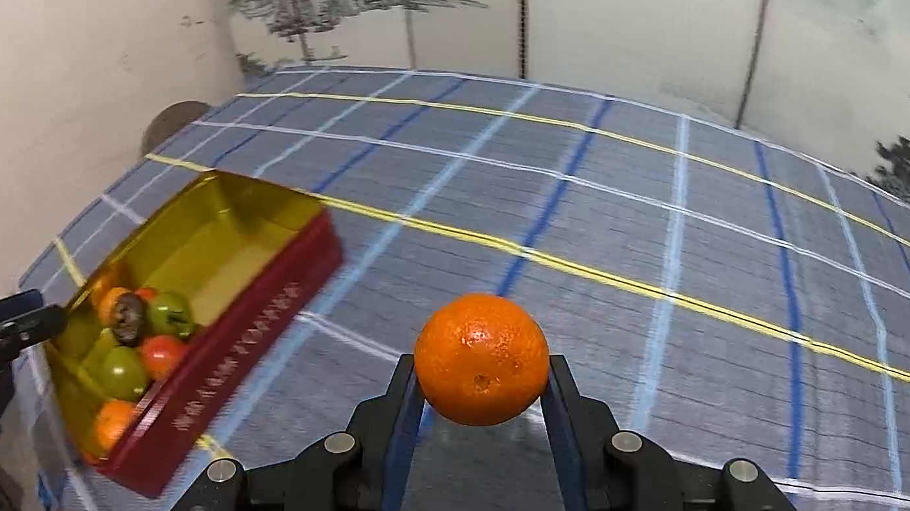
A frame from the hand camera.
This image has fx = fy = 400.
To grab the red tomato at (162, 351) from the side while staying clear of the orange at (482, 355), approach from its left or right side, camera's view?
Left.
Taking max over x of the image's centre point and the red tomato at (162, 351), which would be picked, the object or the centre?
The centre.
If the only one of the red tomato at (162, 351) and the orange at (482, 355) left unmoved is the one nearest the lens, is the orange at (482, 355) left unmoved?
Yes.
